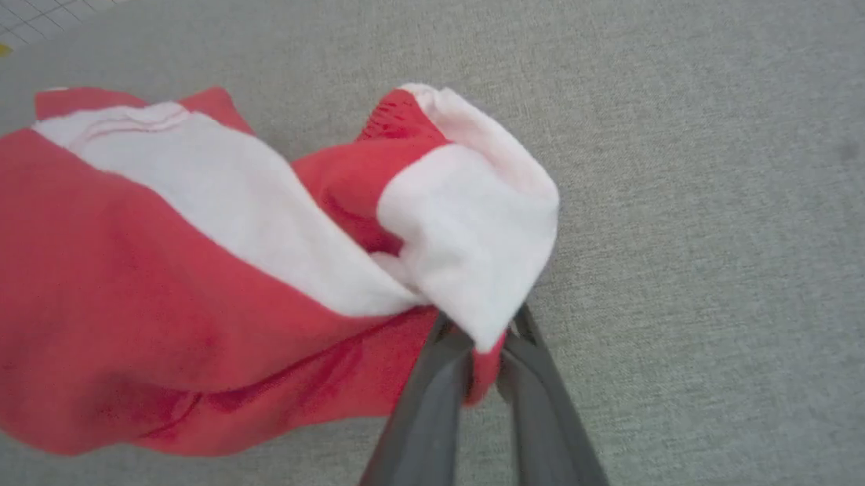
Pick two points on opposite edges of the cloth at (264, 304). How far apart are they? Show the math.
Actual size ≈ 8.7 cm
Opposite edges: (262, 141), (266, 440)
Size in the image = √((266 - 262)² + (440 - 141)²) = 299 px
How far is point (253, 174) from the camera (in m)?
0.103
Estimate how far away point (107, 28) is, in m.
0.260
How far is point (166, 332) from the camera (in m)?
0.097
